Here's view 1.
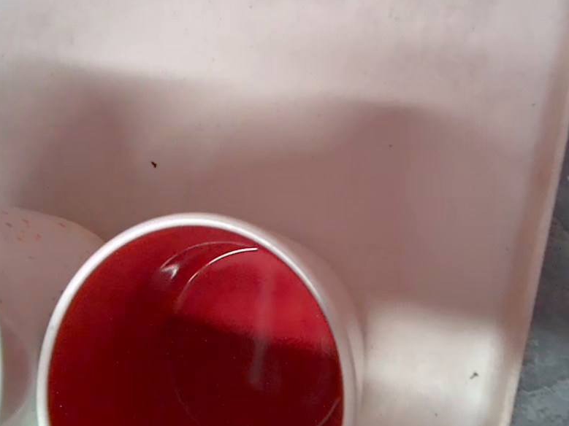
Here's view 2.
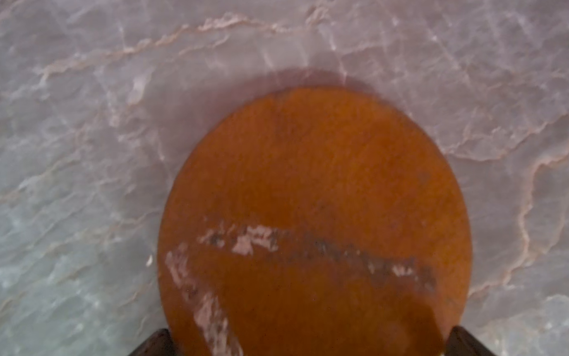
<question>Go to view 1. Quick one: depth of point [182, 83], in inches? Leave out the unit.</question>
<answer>8.5</answer>
